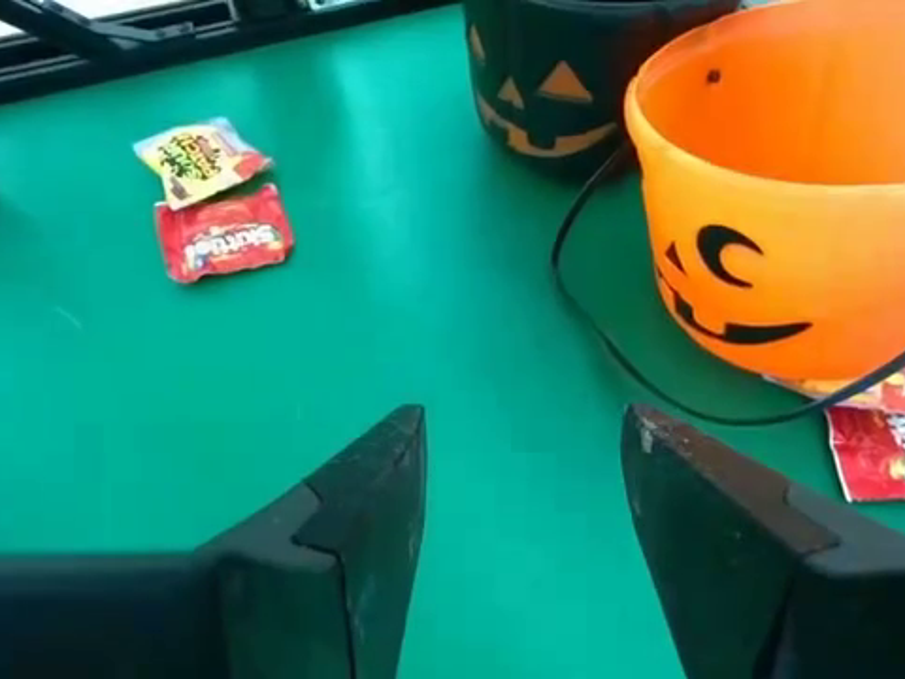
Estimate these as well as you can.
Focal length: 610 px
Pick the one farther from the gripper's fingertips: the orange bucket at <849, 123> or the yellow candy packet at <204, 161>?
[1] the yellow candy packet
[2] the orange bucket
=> 1
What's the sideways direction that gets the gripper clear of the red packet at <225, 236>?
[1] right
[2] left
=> 1
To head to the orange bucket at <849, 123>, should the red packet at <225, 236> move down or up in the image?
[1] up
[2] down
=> 1
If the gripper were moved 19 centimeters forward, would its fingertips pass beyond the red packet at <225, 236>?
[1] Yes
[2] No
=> 2
